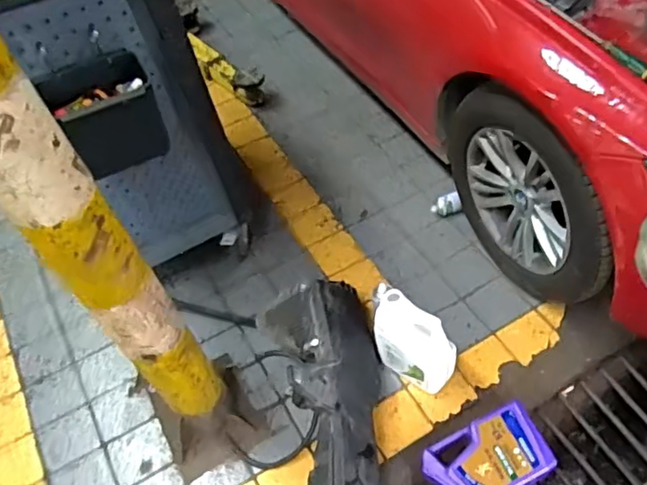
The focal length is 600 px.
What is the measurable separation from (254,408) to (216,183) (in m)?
0.664

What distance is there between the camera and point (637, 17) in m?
1.309

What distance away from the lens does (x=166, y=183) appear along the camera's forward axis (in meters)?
1.772

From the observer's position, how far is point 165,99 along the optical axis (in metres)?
1.599

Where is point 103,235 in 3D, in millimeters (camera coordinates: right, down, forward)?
(-379, -8, 1125)

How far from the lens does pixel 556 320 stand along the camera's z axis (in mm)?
1695

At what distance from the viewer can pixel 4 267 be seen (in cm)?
225.6

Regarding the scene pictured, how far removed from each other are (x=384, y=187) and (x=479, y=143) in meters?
0.577

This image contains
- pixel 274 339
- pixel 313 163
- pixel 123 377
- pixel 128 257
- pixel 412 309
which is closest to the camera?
pixel 128 257

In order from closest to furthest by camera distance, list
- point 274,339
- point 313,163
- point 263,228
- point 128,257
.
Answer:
1. point 128,257
2. point 274,339
3. point 263,228
4. point 313,163

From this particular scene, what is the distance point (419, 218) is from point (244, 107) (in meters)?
1.041

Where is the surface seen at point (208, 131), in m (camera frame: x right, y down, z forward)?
(-0.300, -0.297, 1.720)

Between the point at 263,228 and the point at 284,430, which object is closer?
the point at 284,430

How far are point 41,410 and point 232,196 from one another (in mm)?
818

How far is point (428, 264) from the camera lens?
1.933 meters

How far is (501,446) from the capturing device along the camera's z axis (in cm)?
142.7

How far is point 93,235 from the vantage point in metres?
1.106

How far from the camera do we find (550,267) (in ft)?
5.191

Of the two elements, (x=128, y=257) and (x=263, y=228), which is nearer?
(x=128, y=257)

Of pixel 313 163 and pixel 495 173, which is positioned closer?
pixel 495 173

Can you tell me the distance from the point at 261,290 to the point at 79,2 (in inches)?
34.18

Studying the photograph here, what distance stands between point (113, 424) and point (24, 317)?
1.737 feet

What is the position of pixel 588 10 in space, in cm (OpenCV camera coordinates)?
(59.2, -51.5, 130.7)
